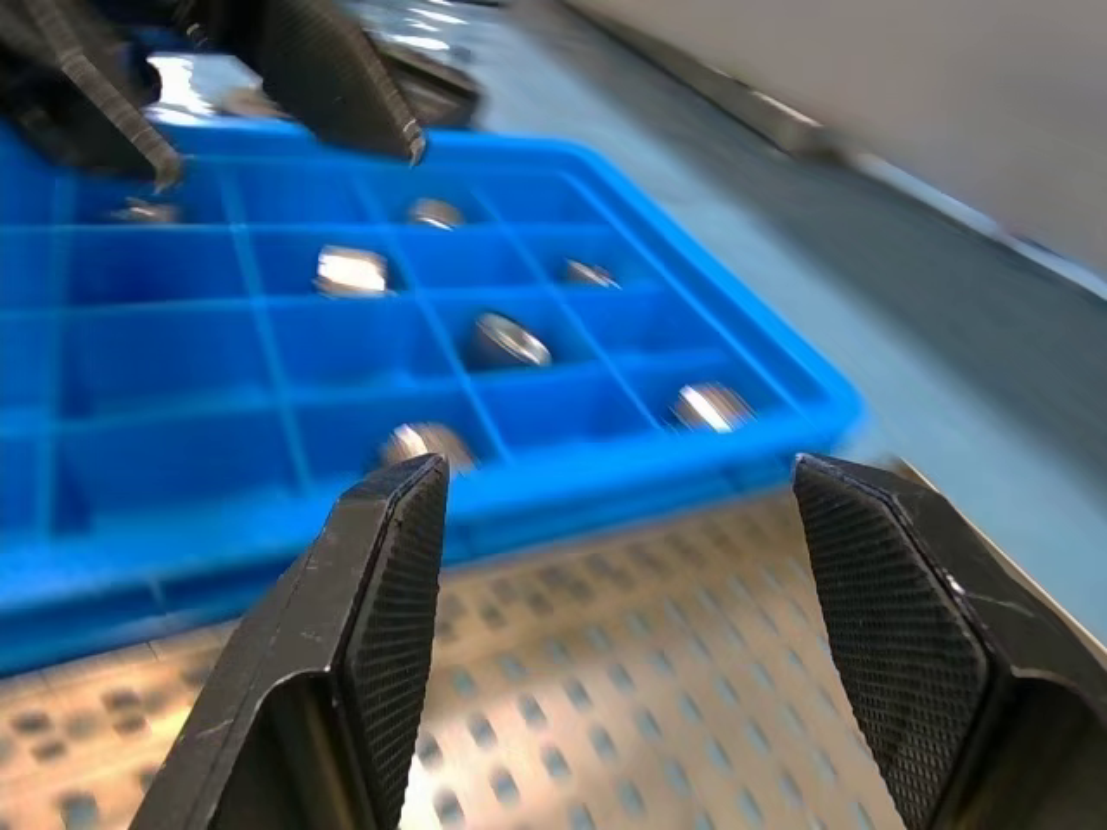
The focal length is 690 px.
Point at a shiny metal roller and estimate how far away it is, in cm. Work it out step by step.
Pixel: (704, 405)
Endpoints: (673, 408), (751, 408)
Apparent size = 751 - 673 = 78 px
Physical size: about 2.9 cm
Depth = focal length * physical size / apparent size = 690 * 2.9 / 78 = 25.7 cm
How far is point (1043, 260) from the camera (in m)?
0.545
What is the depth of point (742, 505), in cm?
24.6
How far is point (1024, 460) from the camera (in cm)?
32.5
